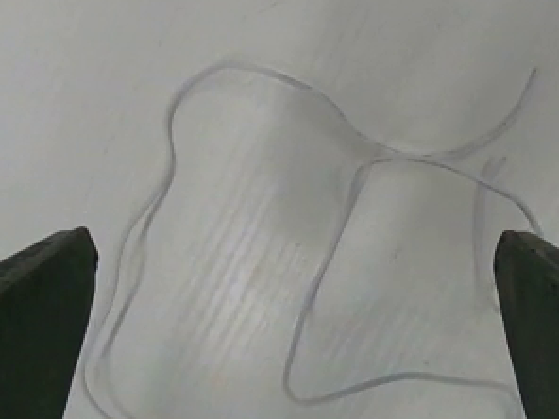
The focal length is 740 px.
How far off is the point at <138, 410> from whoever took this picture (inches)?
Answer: 10.5 inches
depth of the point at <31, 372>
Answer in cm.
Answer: 12.4 centimetres
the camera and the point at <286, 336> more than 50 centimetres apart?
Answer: no
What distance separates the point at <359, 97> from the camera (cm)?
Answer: 23.0 centimetres
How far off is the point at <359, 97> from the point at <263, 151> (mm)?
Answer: 36 millimetres
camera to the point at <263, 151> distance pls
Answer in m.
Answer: 0.240 metres
